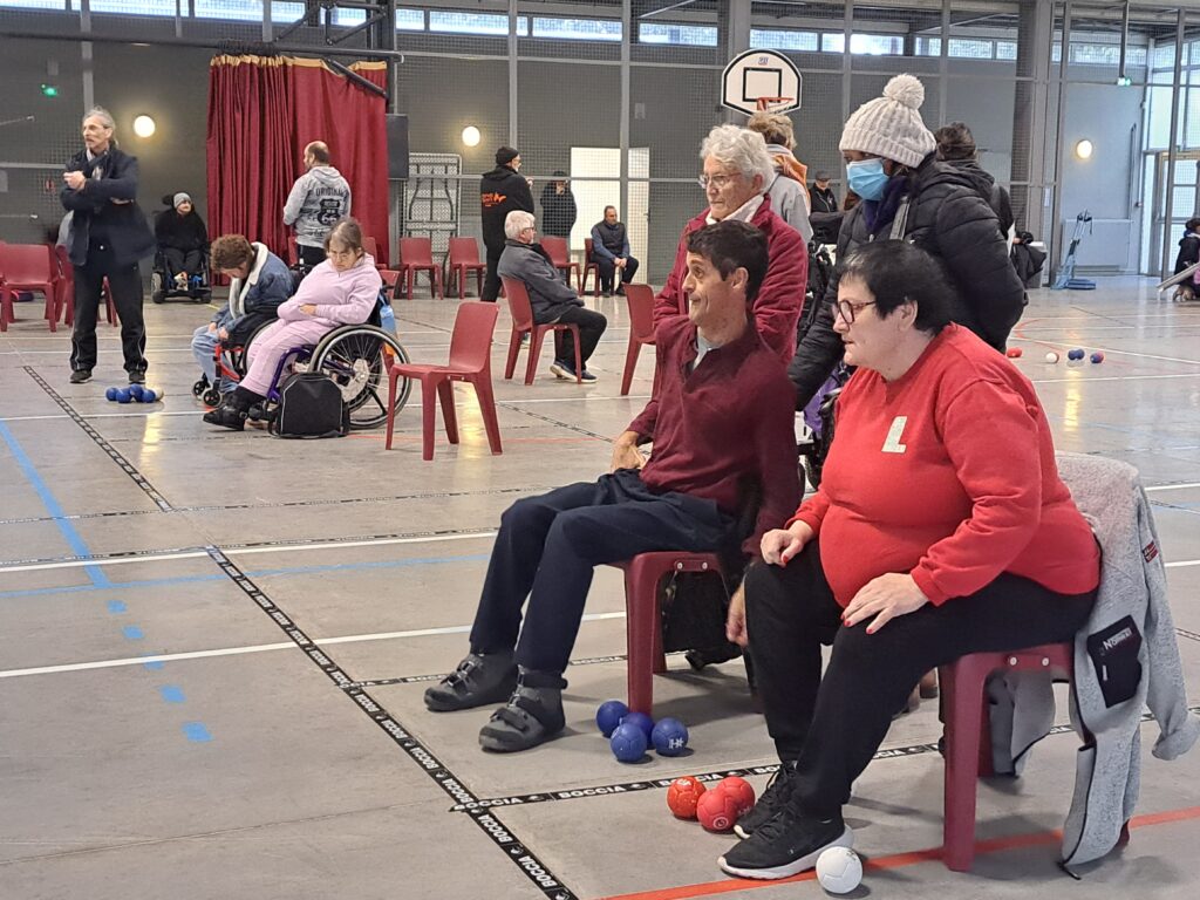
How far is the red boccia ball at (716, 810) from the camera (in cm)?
280.3
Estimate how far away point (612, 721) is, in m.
3.351
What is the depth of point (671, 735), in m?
3.238
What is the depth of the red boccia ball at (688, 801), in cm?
287.9
